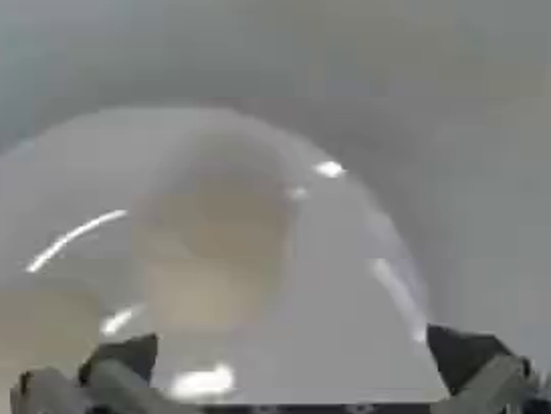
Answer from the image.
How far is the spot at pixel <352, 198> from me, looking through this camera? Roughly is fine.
Approx. 37 centimetres.
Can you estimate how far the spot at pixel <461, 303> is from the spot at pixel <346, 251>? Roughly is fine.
Approx. 10 centimetres.
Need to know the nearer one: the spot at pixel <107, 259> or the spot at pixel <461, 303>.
The spot at pixel <107, 259>.
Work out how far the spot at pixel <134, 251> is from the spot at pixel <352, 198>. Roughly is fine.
Approx. 12 centimetres.
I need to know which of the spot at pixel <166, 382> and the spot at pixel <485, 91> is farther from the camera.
The spot at pixel <485, 91>.
